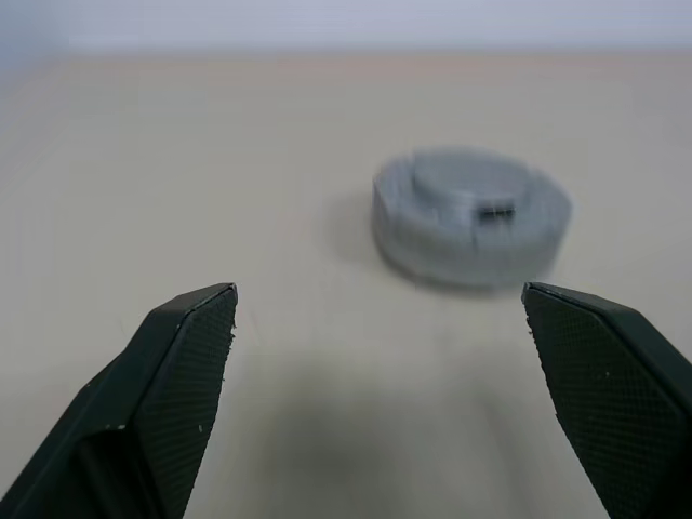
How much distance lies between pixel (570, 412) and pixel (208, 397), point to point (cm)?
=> 7.0 cm
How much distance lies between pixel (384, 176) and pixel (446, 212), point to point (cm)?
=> 3.7 cm
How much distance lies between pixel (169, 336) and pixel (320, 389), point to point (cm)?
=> 7.5 cm
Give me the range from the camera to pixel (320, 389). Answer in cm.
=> 13.5 cm
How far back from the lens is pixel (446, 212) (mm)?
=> 169 mm
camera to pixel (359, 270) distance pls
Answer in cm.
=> 19.0 cm
